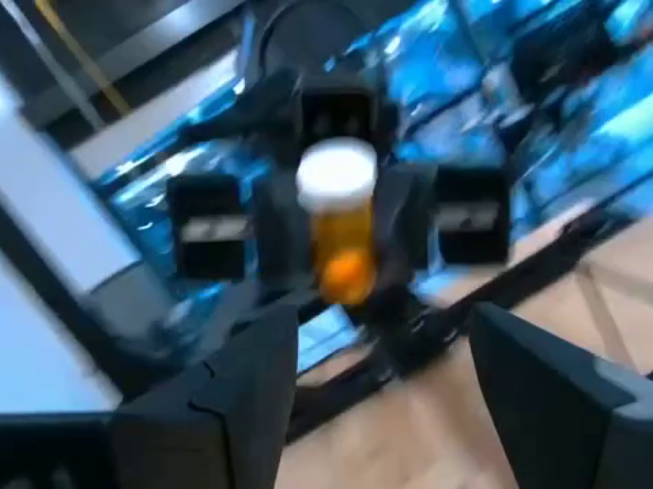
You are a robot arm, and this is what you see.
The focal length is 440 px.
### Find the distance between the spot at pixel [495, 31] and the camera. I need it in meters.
2.35

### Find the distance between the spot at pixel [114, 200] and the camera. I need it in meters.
3.43

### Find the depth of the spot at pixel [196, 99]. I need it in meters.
3.31

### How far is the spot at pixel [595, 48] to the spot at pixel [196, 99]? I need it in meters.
2.58

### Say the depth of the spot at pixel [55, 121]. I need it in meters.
3.20

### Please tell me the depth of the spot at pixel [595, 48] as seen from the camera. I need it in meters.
1.99

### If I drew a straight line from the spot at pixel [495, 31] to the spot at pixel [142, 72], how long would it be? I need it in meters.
2.39

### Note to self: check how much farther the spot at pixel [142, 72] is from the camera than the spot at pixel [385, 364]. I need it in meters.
2.56

